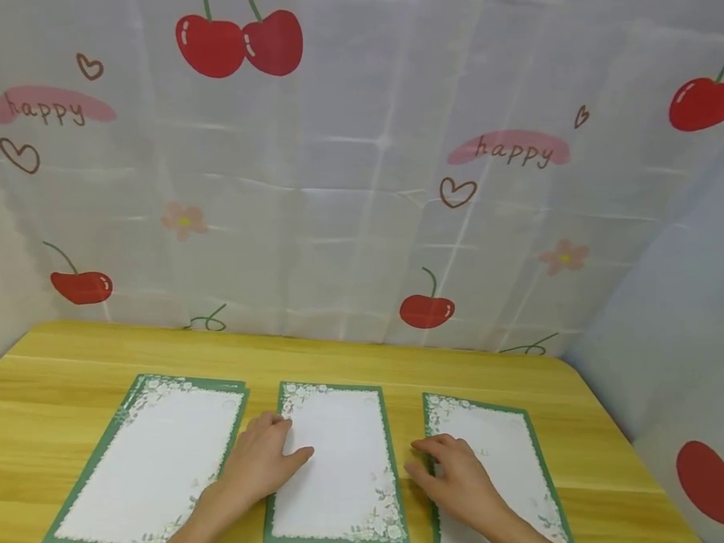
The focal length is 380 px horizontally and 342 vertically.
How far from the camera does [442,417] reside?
1.995 ft

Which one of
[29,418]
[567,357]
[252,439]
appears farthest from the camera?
[567,357]

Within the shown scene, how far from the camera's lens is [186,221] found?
559 millimetres

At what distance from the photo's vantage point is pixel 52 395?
0.52 metres

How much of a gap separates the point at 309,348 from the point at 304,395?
0.383 ft

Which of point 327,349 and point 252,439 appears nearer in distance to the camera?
point 252,439

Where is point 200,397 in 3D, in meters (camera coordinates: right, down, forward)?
(-0.247, 0.214, 0.559)

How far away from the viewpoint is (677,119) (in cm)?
53.0

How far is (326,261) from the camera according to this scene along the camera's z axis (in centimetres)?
61.8

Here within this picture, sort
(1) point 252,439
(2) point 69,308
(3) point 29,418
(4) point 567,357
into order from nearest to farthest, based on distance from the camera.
(1) point 252,439 < (3) point 29,418 < (2) point 69,308 < (4) point 567,357

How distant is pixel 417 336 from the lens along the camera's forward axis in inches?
28.85

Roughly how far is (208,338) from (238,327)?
2.23 inches

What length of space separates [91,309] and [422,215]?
0.61 m

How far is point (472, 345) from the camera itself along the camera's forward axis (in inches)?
29.58

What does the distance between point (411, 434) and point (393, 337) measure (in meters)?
0.20

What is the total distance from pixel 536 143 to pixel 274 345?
535 mm

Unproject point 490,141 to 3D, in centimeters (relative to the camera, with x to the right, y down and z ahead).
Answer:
(16.6, -19.0, 52.4)

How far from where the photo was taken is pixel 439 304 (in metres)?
0.69

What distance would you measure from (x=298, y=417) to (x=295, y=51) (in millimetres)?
538

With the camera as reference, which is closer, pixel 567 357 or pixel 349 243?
pixel 349 243

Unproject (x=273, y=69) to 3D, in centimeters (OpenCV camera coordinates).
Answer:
(-10.3, -26.2, 44.2)

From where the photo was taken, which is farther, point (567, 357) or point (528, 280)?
point (567, 357)

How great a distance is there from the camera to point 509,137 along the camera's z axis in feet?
1.72
